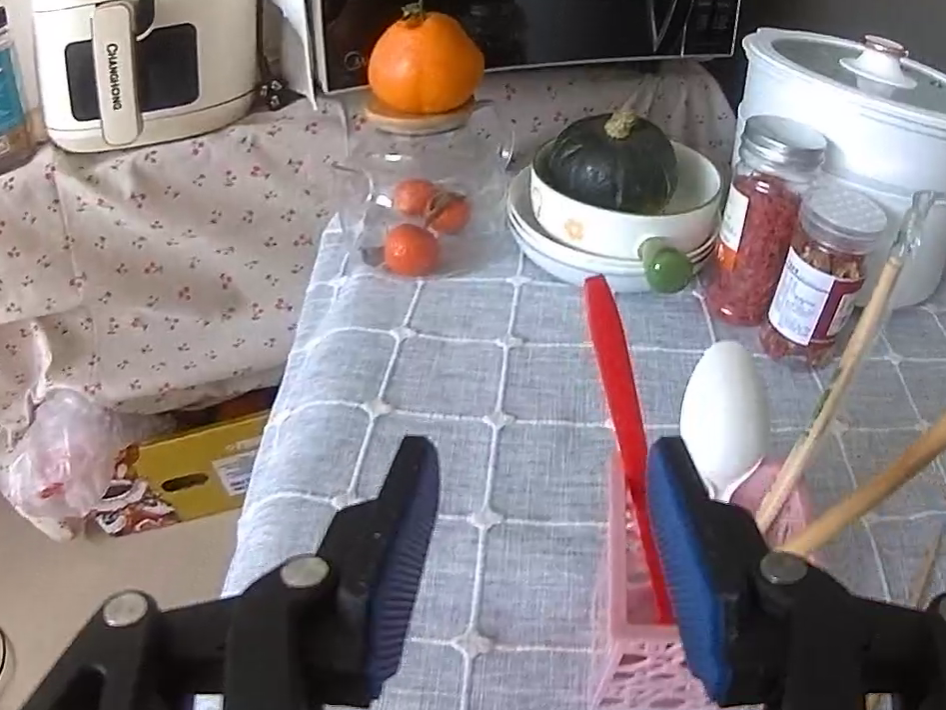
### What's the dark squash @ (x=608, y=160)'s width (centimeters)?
9.5

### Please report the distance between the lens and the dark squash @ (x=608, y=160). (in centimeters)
43.2

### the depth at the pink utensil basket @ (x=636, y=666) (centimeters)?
18.3

